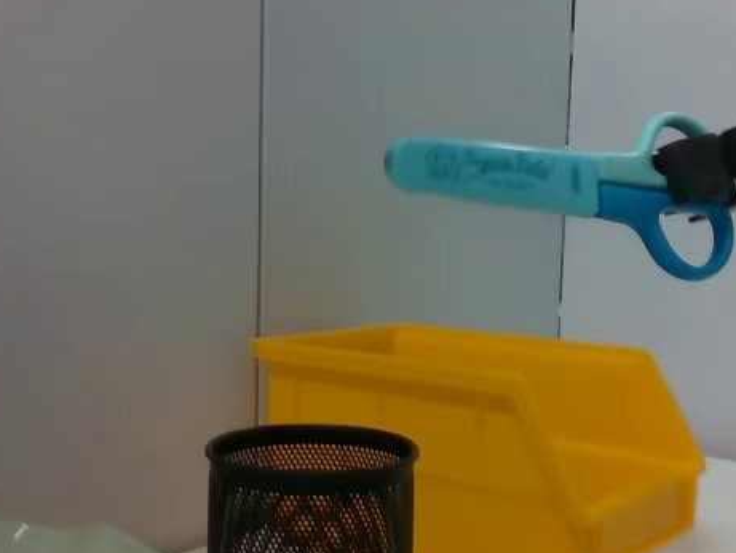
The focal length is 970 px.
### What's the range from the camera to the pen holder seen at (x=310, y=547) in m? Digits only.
0.341

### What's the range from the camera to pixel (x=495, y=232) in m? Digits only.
0.814

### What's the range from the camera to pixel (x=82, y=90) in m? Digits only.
0.485

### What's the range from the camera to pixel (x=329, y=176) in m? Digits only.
0.638

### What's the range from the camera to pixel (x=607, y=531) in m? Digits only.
0.452

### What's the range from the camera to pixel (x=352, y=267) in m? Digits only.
0.661

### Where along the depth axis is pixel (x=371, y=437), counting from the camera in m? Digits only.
0.405

